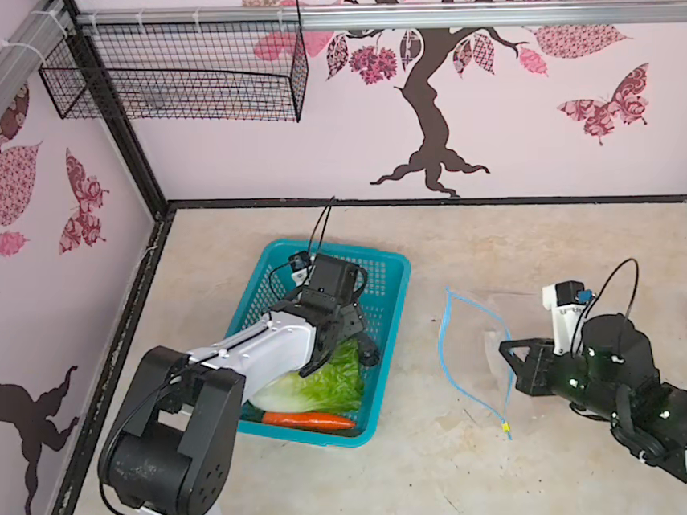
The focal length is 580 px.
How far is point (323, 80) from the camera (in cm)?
106.6
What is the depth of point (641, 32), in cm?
99.9
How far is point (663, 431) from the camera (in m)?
0.586
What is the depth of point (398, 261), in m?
1.012
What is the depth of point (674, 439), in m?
0.573
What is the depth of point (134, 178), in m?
1.180
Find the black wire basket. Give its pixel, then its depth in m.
(161, 59), 0.965 m
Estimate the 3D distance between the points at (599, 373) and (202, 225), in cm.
89.7
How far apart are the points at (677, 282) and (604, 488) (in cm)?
44.1
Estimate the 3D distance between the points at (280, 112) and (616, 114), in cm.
65.7
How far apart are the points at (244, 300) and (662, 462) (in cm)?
66.1
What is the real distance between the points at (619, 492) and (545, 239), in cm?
50.0
